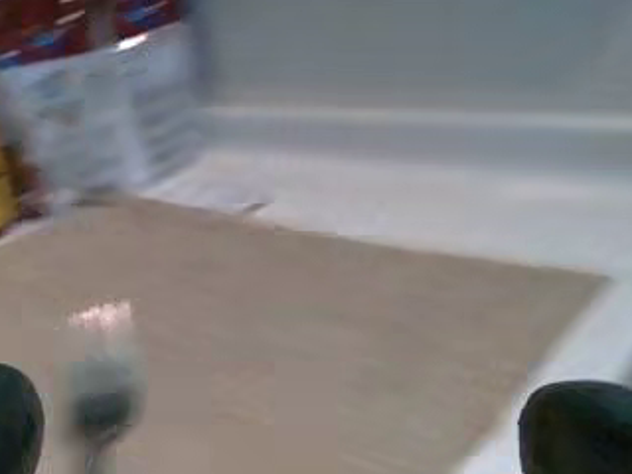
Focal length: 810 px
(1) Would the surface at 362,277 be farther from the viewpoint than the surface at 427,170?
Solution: no
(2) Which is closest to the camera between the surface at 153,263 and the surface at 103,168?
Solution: the surface at 153,263
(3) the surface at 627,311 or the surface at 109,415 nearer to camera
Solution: the surface at 109,415
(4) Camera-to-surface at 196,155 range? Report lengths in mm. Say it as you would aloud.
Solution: five hundred ninety-two millimetres
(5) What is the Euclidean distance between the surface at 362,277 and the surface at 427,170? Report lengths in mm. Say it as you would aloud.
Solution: one hundred forty-eight millimetres
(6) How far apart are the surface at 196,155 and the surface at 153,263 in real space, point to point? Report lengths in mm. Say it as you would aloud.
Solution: one hundred eighty-seven millimetres
